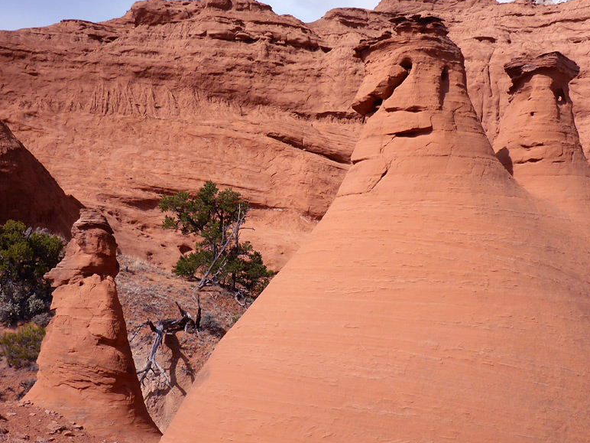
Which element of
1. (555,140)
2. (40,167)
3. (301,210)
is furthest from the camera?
(301,210)

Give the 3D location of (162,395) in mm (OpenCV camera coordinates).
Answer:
(-3093, 4075, 14510)

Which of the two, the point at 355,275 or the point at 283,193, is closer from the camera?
the point at 355,275

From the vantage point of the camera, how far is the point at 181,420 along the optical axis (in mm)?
6984

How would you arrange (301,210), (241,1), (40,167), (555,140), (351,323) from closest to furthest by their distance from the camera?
(351,323) → (555,140) → (40,167) → (301,210) → (241,1)

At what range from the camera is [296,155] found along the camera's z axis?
30.8 metres

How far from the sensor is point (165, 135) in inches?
1227

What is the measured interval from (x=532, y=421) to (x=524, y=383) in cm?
35

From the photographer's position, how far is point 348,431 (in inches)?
218

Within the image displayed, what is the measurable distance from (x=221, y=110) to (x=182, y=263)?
14.3m

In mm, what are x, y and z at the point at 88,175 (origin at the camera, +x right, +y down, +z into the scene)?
(-9702, -2163, 29235)

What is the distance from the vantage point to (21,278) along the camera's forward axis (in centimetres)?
1728

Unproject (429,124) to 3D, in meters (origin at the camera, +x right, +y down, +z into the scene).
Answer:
(1.69, -1.22, 7.58)

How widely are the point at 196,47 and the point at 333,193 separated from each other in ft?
39.7

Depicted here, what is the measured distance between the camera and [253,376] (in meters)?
6.40

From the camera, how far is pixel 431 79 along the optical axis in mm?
7866

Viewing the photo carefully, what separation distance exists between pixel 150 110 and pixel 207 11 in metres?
8.04

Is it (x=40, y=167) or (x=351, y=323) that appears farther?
(x=40, y=167)

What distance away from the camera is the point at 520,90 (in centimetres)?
951

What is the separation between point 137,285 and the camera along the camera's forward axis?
59.2 feet

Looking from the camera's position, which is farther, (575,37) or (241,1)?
(241,1)

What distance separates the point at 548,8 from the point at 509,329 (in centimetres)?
3504

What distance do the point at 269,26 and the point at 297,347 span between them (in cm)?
3292
